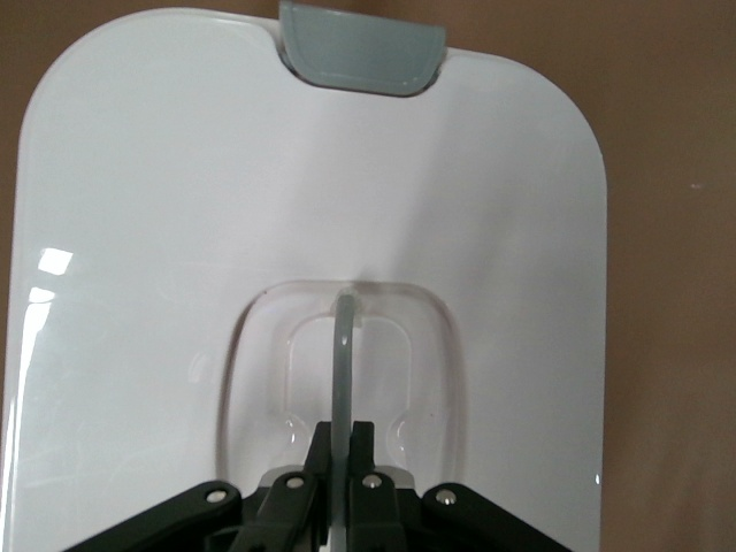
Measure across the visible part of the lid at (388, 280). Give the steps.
True size ≈ 23.3 cm
Endpoints: (10, 280), (605, 280)
Size in pixels = 605 - 10 = 595 px
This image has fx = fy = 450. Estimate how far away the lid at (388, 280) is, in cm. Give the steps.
Distance from the camera = focal length * true size / size in pixels = 450 * 23.3 / 595 = 17.6 cm
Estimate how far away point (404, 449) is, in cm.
19.8
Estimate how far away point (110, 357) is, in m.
0.169
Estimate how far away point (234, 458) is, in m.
0.184
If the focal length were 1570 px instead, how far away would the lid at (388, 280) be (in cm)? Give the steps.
Distance from the camera = focal length * true size / size in pixels = 1570 * 23.3 / 595 = 61.5 cm
